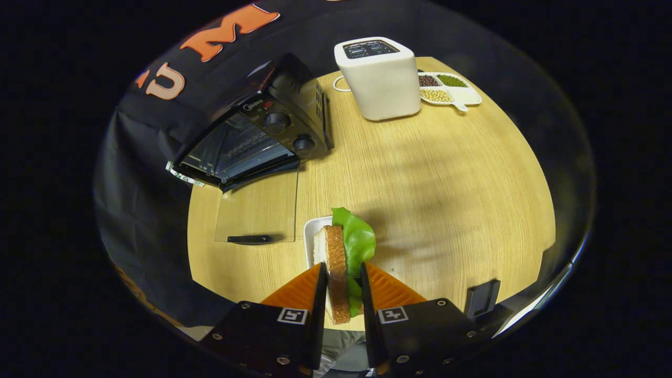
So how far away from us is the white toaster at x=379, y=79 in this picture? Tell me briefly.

It's roughly 197 mm from the lens.

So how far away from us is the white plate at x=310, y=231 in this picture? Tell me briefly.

It's roughly 261 mm from the lens.

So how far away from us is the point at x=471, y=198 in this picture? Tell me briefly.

It's roughly 216 mm from the lens.

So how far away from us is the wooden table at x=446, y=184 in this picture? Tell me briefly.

It's roughly 239 mm from the lens.

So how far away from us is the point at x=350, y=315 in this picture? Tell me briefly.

It's roughly 108 mm from the lens.

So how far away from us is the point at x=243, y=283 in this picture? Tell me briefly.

It's roughly 309 mm from the lens.

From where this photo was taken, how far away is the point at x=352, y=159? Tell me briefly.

The point at x=352, y=159 sits about 311 mm away.

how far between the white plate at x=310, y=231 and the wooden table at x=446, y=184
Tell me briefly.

That's roughly 235 mm.

